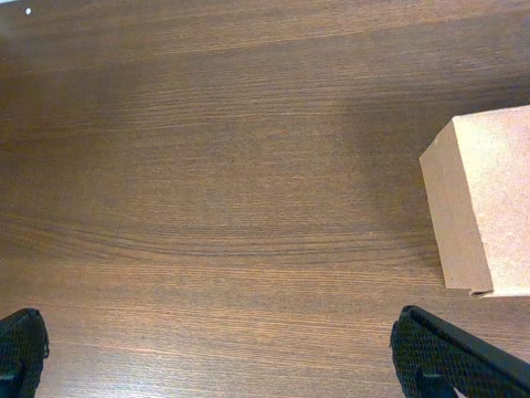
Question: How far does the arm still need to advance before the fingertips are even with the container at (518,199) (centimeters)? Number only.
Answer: 15.8

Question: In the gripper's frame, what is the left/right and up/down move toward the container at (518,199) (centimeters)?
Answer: 21.0 to the right, 3.9 down

